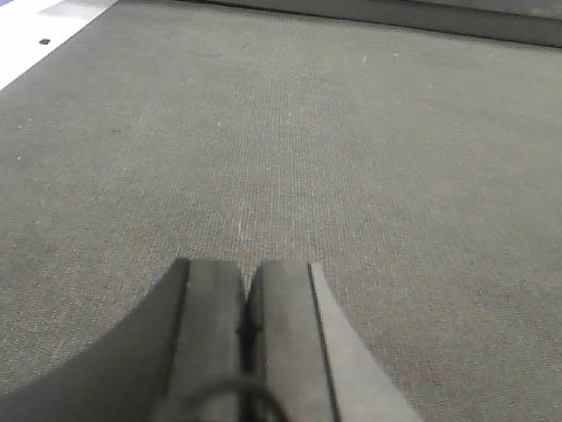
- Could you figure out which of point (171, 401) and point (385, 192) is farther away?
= point (385, 192)
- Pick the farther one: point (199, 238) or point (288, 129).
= point (288, 129)
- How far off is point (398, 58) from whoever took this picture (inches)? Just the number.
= 32.4
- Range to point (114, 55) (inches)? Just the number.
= 26.3
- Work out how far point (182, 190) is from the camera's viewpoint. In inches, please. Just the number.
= 16.2
